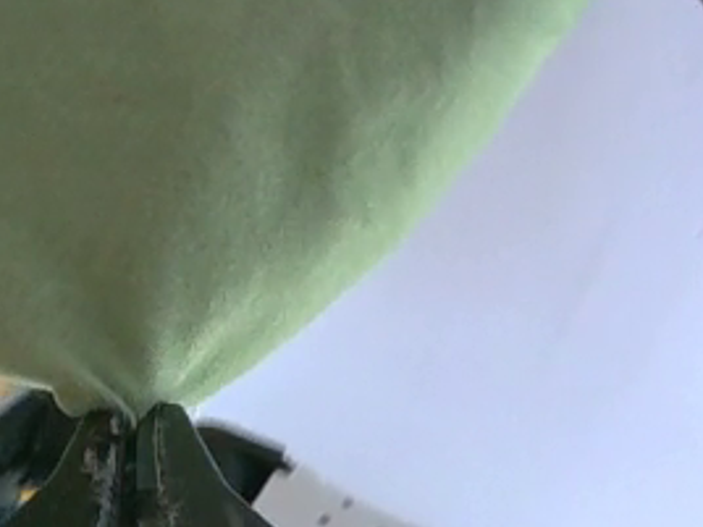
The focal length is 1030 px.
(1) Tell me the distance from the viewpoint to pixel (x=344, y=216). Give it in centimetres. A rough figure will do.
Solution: Maybe 16 centimetres.
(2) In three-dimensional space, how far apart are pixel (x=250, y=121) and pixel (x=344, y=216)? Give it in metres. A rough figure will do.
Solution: Approximately 0.02 metres.
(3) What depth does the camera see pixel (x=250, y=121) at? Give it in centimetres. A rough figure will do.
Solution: The depth is 16 centimetres.
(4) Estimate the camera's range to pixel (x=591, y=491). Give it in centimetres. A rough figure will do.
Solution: The camera is 85 centimetres from pixel (x=591, y=491).
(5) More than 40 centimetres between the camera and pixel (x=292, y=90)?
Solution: No
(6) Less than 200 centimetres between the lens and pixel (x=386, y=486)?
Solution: Yes
